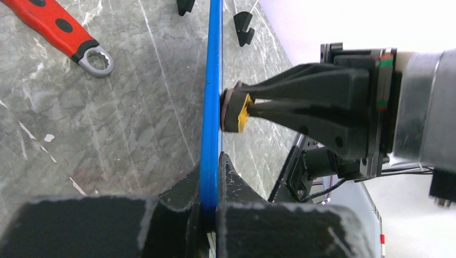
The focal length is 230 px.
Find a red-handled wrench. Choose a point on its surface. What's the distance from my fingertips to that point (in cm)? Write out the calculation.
Where the fingertips would meet: at (217, 157), depth ≈ 14.9 cm
Red-handled wrench: at (59, 29), depth ≈ 21.2 cm
Ahead = object depth - fingertip depth = 21.2 - 14.9 = 6.3 cm
Right of the fingertips ≈ -14.9 cm
Down from the fingertips ≈ -11.1 cm
Total distance = √(ahead² + right² + down²) = √(6.3² + (-14.9)² + (-11.1)²) = 19.6 cm
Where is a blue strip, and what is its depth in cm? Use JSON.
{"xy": [211, 97], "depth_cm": 9.1}
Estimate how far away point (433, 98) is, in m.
0.08
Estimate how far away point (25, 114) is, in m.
0.19
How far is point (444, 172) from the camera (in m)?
0.08
